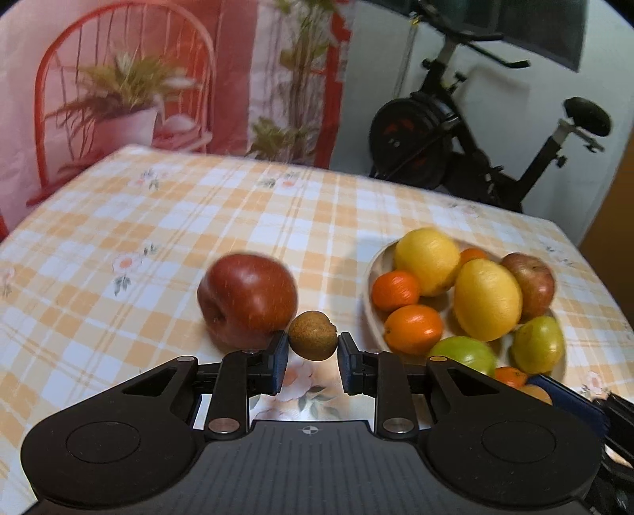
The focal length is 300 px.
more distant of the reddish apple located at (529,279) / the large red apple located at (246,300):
The reddish apple
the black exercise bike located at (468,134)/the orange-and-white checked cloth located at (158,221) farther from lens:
The black exercise bike
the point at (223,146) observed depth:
69.5 cm
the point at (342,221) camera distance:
32.6 cm
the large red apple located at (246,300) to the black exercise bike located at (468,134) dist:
119.6 cm
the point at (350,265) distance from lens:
27.0 cm
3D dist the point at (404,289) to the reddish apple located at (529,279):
11.4 cm
